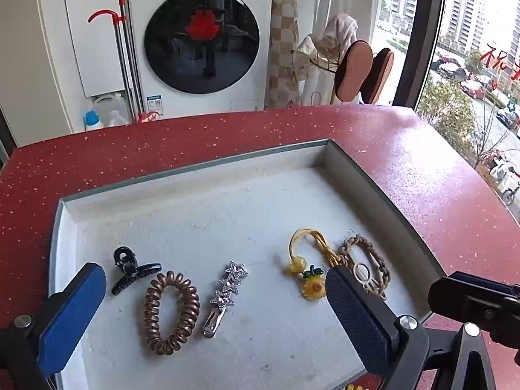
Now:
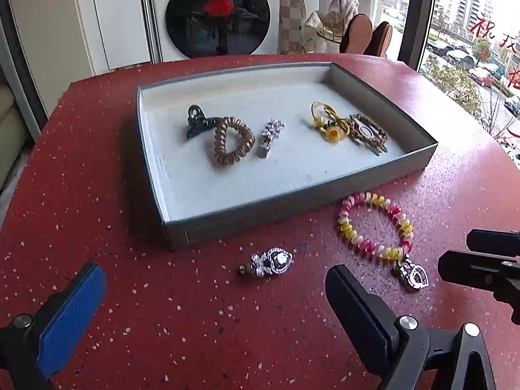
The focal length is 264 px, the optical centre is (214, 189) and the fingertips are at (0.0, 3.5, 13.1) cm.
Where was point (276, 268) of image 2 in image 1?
out of view
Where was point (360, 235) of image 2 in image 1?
out of view
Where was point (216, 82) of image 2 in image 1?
[165, 185]
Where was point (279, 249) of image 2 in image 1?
out of view
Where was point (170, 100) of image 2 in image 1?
[104, 211]
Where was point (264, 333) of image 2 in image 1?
out of view
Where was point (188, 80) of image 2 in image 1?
[126, 186]
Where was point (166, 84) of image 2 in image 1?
[96, 193]
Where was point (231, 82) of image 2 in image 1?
[186, 182]
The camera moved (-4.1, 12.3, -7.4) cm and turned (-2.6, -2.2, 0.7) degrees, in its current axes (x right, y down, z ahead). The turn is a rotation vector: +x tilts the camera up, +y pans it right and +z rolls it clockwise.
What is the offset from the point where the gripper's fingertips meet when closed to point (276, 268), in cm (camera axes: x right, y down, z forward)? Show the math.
Same point in image 1: out of view, so can't triangulate
Depth by eye ~ 16.5 cm
Right of the camera ~ 4.1 cm
Down from the camera ~ 5.2 cm
Offset = (right, down, depth) - fingertips = (4.1, 5.2, 16.5) - (0.0, 3.5, 13.1) = (4.1, 1.7, 3.4) cm
Is that point where the fingertips would close? no
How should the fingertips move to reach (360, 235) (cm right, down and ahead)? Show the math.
Same point in image 1: out of view, so can't triangulate
Depth by eye ~ 17.4 cm
Right of the camera ~ 10.9 cm
Down from the camera ~ 3.5 cm
Offset = (right, down, depth) - fingertips = (10.9, 3.5, 17.4) - (0.0, 3.5, 13.1) = (10.9, 0.0, 4.3) cm
Is that point where the fingertips would close? no
